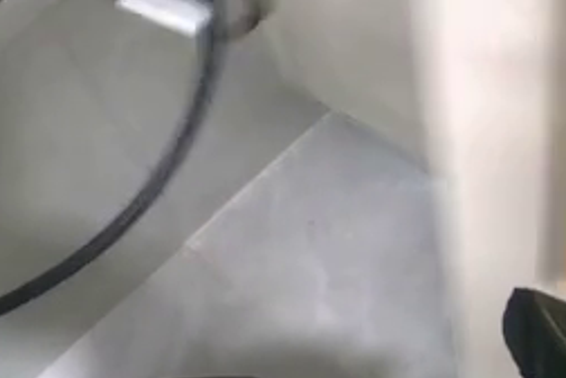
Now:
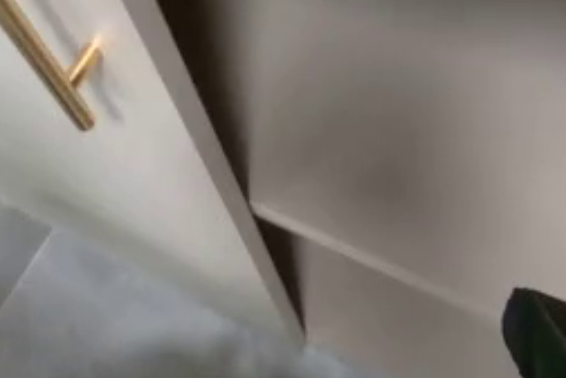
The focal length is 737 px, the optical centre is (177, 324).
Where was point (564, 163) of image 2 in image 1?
out of view
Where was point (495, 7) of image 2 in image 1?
out of view
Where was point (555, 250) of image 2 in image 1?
out of view
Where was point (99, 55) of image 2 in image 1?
out of view
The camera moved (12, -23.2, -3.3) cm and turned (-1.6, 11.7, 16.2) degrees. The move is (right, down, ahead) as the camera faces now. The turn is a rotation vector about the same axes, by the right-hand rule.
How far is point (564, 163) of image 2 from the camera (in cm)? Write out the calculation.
Same point in image 1: out of view, so can't triangulate
Estimated depth ~ 46.5 cm
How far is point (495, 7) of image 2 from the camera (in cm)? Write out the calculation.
Same point in image 1: out of view, so can't triangulate
Estimated depth ~ 50.6 cm
